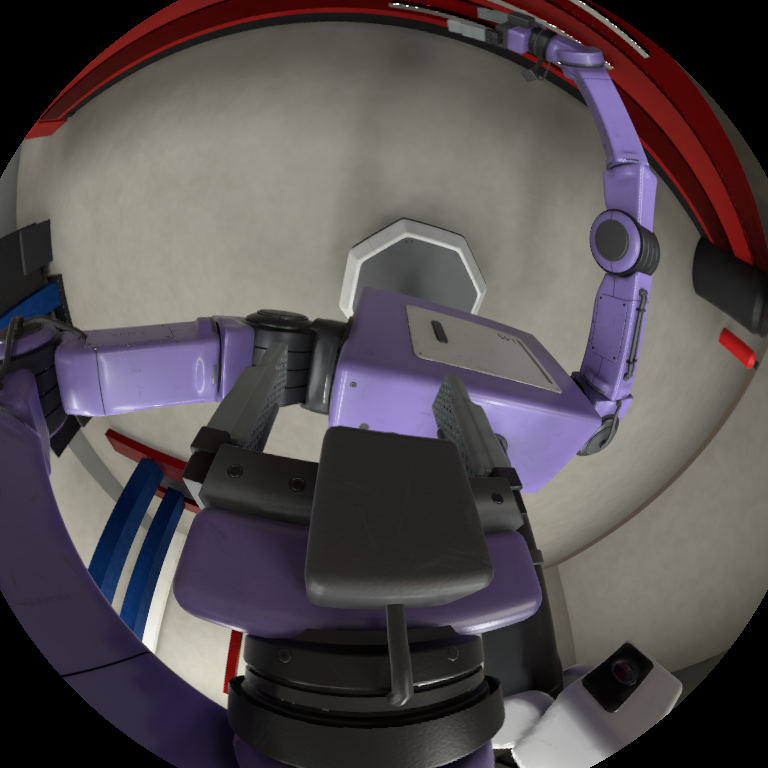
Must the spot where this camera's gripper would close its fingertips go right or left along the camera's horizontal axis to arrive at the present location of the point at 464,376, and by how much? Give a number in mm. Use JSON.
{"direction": "right", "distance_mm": 88}

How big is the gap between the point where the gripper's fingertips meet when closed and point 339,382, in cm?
6.7

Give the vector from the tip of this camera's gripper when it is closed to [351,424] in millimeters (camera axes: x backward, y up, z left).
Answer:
(-90, -43, 19)

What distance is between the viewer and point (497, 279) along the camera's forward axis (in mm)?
997

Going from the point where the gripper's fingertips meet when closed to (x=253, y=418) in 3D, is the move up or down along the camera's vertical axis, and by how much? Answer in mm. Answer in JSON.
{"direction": "down", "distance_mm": 17}

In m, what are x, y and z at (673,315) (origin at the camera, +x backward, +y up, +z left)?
(-0.957, 0.471, -1.988)

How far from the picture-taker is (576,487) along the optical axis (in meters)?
2.139

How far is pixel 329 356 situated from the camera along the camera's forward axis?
0.864 feet

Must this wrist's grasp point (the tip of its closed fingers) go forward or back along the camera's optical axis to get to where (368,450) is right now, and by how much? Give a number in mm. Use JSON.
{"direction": "back", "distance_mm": 107}

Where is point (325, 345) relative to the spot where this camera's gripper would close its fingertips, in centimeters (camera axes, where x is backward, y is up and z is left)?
(-10.5, 3.6, 4.8)

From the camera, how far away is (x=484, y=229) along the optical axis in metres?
0.873

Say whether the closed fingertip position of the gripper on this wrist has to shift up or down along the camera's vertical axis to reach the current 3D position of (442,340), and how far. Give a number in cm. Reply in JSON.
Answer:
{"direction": "up", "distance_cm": 4.4}

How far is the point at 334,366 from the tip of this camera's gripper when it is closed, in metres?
0.114

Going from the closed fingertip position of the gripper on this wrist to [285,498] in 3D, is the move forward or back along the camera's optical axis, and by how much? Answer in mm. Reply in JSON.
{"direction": "back", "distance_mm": 99}

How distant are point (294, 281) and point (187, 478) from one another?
3.653 ft

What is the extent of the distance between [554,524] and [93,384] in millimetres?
4232

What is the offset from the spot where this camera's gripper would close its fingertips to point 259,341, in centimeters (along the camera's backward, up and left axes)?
(-8.1, 3.8, 11.2)

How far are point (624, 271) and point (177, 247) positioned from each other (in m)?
1.544

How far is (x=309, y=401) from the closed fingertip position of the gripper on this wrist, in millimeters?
148

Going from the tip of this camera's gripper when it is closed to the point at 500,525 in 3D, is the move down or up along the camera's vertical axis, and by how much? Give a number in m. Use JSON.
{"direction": "down", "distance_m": 0.046}
